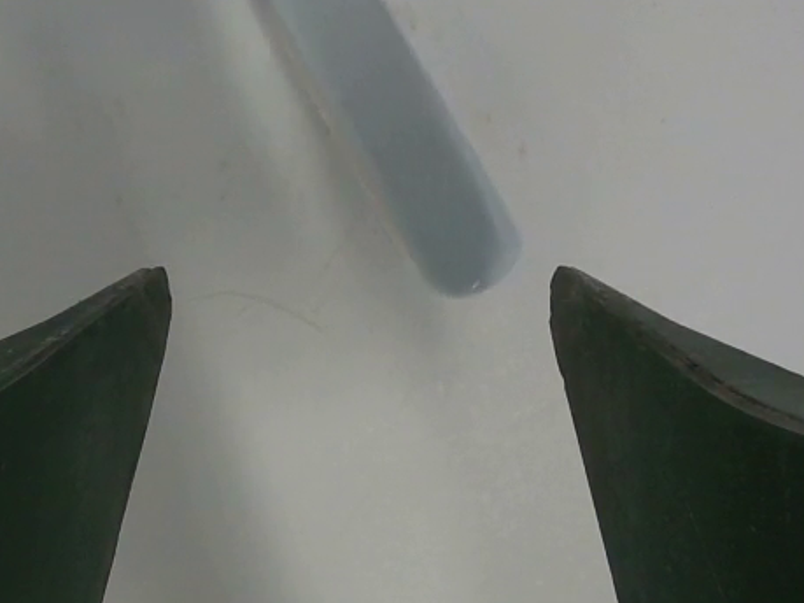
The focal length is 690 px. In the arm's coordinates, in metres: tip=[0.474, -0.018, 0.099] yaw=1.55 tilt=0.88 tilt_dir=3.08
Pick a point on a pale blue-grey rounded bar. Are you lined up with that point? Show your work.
Pale blue-grey rounded bar: pixel (445, 228)
Going straight down, the gripper lands at: (349, 255)
Error right in the image ≈ 0.027 m
Error up in the image ≈ 0.010 m
Image right, in the arm's axes = (cos(yaw), sin(yaw)) = (cos(1.55), sin(1.55)) = (0.021, 1.000)
Image up, in the arm's axes = (-sin(yaw), cos(yaw)) = (-1.000, 0.021)
Move = error right · image right + error up · image up = 0.027 · (0.021, 1.000) + 0.010 · (-1.000, 0.021) = (-0.009, 0.027) m
Goal = tip + move = (0.474, -0.018) + (-0.009, 0.027) = (0.465, 0.009) m
Distance to move = √((-0.009)² + 0.027²) = 0.028 m
Lined up (within 0.02 m)? 0.028 ≥ 0.02, so no
